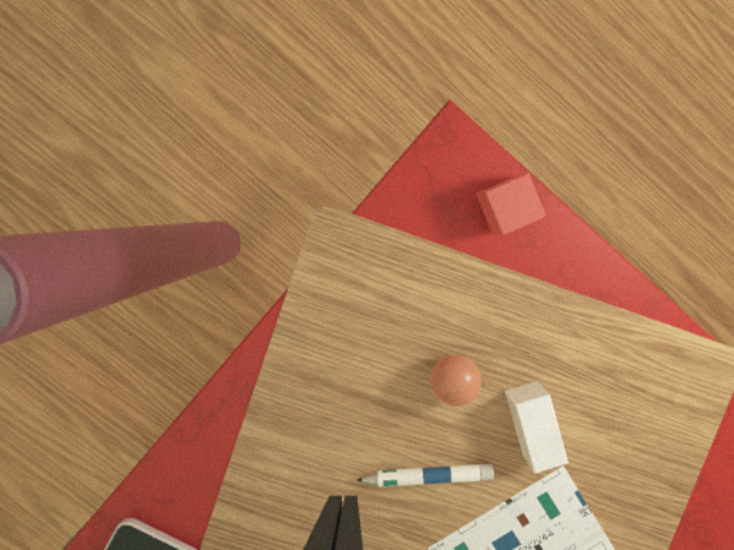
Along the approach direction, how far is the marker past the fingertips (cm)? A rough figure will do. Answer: 31
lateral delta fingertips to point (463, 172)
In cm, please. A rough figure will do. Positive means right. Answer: 7
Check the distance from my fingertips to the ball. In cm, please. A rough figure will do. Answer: 29
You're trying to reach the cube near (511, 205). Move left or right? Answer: right
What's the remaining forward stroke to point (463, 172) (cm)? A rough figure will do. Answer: 31
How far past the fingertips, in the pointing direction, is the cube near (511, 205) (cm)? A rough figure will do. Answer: 28
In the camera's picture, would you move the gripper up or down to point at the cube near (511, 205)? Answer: up
